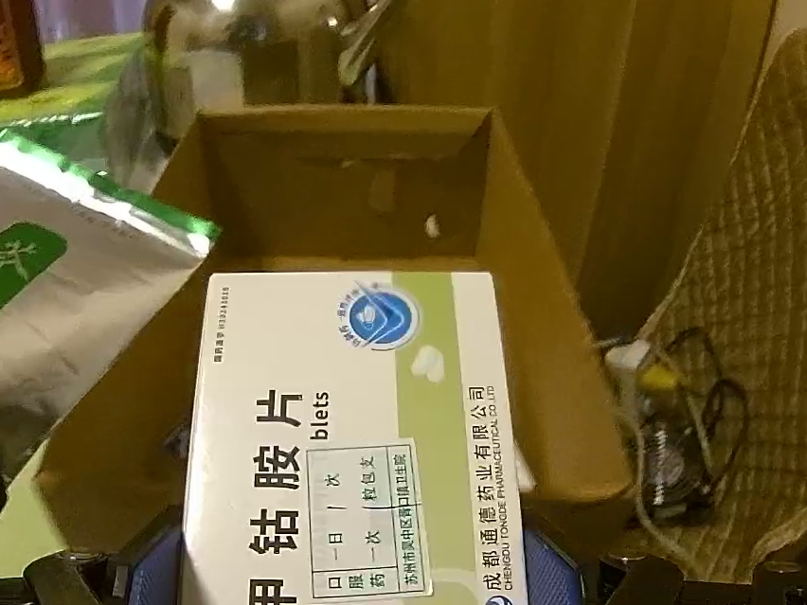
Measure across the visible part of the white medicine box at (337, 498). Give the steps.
True size ~ 6.4 cm
Endpoints: (187, 493), (518, 504)
Apparent size = sqrt((518 - 187)**2 + (504 - 493)**2) = 331 px
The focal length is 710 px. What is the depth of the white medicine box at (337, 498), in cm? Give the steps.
Distance = focal length * true size / apparent size = 710 * 6.4 / 331 = 13.7 cm
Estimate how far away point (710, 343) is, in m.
0.801
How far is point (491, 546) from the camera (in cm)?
12.7
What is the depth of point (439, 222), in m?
0.535
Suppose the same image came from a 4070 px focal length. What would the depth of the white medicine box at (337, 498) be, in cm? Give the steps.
Distance = focal length * true size / apparent size = 4070 * 6.4 / 331 = 78.7 cm
